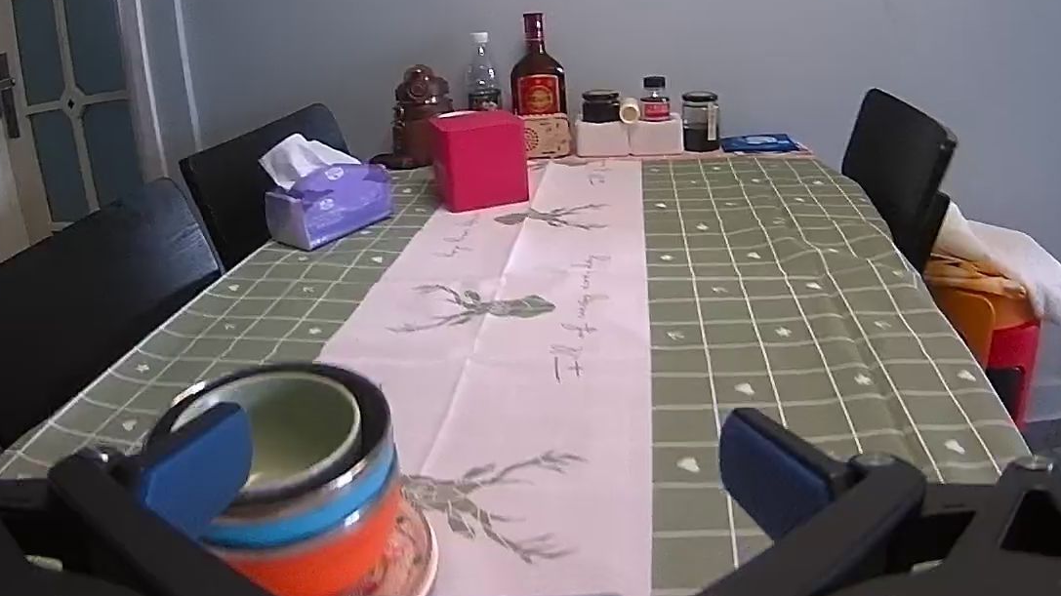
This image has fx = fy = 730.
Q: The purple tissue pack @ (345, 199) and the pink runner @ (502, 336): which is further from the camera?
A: purple tissue pack
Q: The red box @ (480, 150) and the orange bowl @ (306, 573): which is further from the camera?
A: red box
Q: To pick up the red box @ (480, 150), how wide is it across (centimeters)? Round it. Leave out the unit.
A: 13
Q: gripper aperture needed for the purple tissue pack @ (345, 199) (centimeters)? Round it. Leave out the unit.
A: 9
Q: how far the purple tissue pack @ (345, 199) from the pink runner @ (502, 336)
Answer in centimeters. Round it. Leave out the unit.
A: 39
